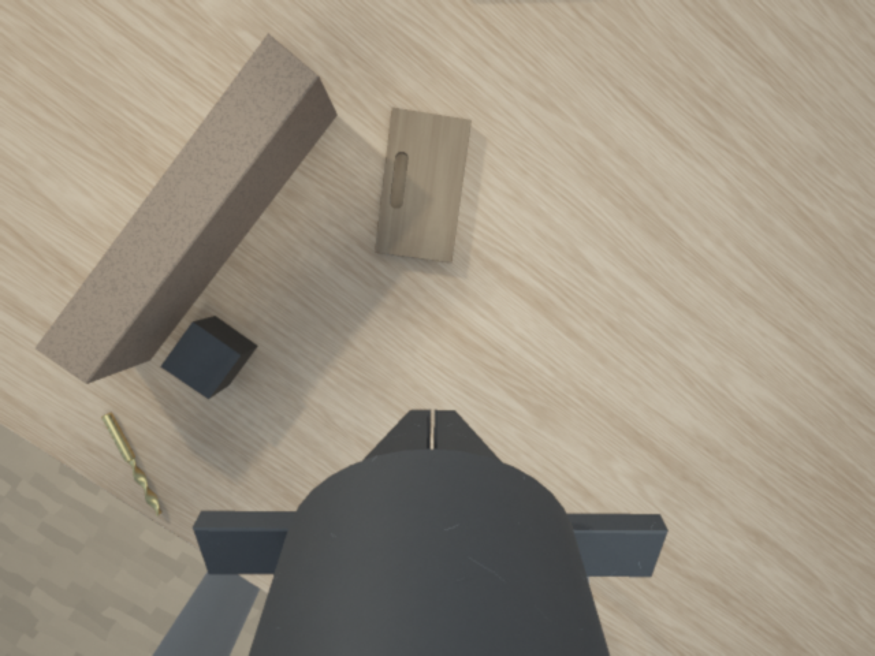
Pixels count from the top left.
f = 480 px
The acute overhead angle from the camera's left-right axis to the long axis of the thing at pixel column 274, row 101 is 51 degrees.
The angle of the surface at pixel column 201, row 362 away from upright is 90 degrees.
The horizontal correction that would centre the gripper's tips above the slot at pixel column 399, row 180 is 10 cm.
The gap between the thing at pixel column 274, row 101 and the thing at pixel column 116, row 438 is 4 cm.
